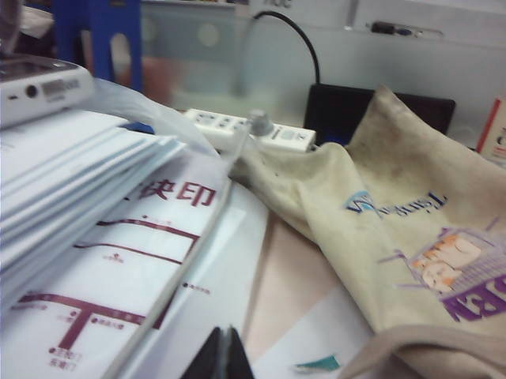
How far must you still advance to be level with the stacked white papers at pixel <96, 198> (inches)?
7.5
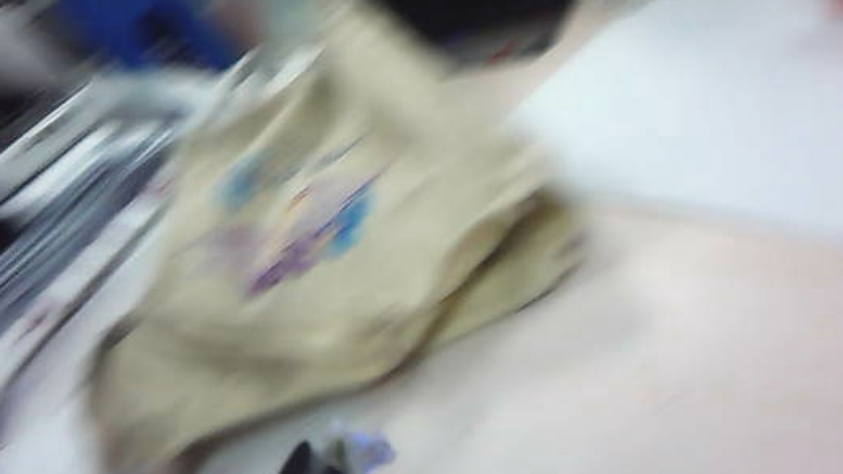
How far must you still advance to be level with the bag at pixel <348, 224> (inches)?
12.5
